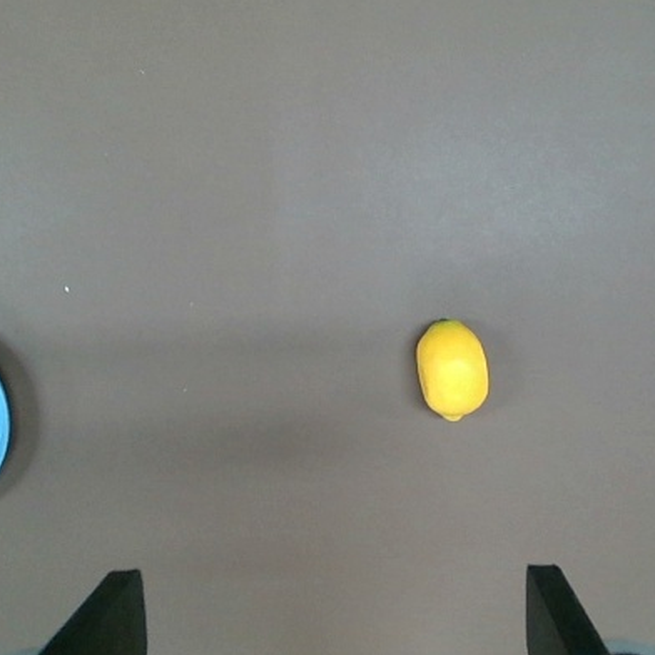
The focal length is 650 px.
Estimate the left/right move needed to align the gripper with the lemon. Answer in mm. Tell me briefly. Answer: Just about 75 mm to the right.
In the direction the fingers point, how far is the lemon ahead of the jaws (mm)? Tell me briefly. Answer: 387 mm ahead.
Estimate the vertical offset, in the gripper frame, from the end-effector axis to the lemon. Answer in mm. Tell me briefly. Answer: 4 mm up.
